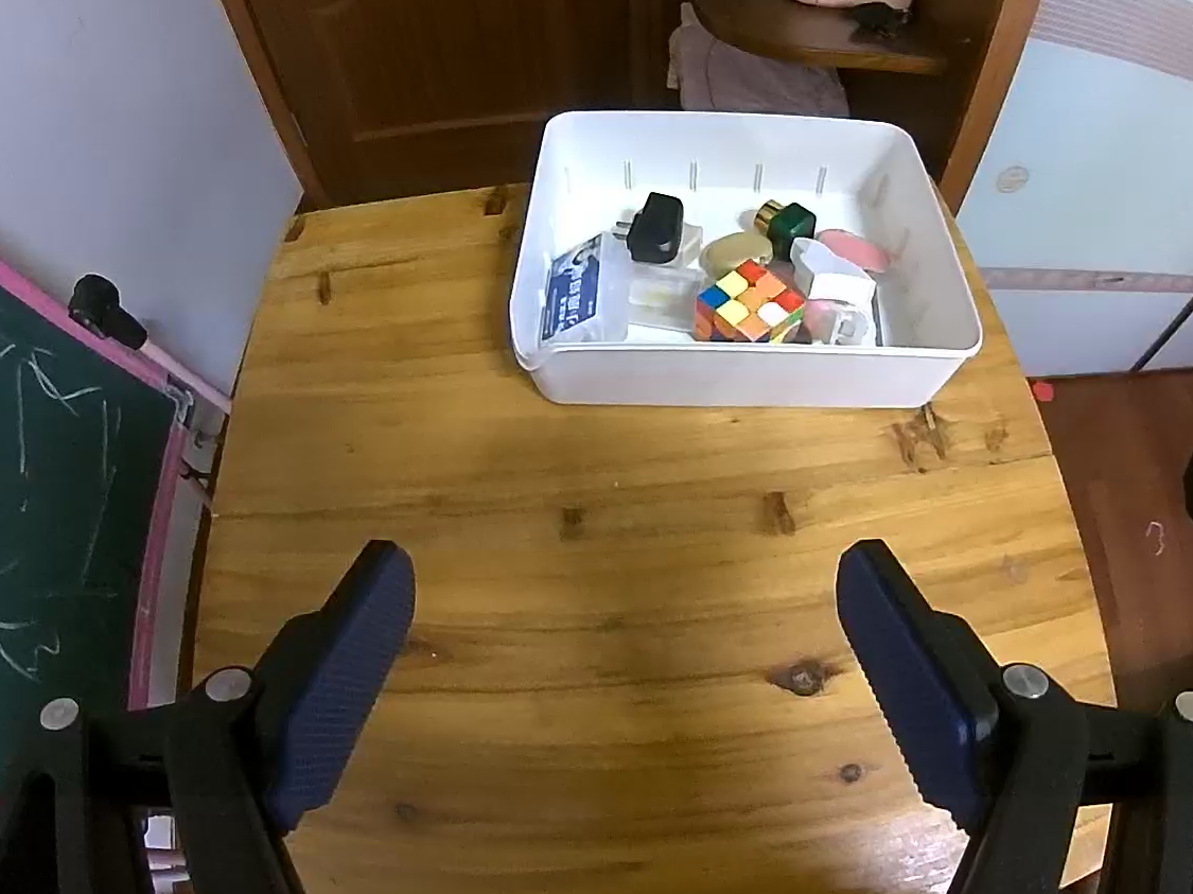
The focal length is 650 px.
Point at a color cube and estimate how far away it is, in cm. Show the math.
Position in the image: (750, 307)
Opposite edges: (696, 301), (804, 301)
Span in pixels = 804 - 696 = 108 px
True span: about 7.4 cm
Distance = focal length * true span / span in pixels = 650 * 7.4 / 108 = 44.5 cm
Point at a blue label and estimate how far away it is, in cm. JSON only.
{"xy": [573, 283], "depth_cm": 46.1}
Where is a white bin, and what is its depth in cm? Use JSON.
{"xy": [861, 177], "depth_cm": 53.7}
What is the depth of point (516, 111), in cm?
133.9
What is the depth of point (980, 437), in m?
0.428
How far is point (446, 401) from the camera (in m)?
0.464
